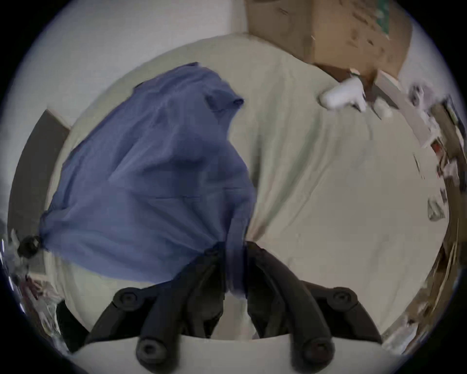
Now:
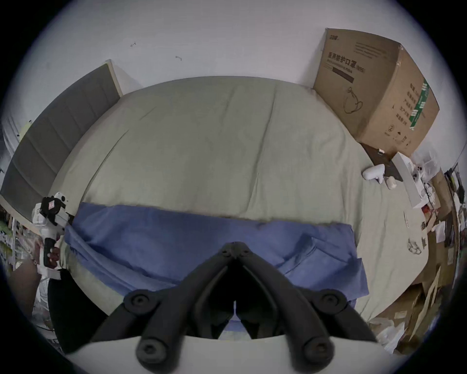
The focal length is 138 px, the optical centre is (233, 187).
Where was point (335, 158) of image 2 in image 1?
[254, 89]
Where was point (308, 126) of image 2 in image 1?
[215, 67]
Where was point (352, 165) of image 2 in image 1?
[294, 90]
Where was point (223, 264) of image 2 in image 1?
on the gripper
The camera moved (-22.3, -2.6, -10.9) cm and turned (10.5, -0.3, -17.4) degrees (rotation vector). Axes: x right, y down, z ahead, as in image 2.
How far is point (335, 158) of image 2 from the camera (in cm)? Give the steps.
Match in image 1: (254, 89)
Lens distortion: too large to triangulate
Estimated depth ≈ 33.1 cm
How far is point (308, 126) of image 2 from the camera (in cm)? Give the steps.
Match in image 1: (215, 67)
Lens distortion: too large to triangulate
Estimated depth ≈ 41.0 cm
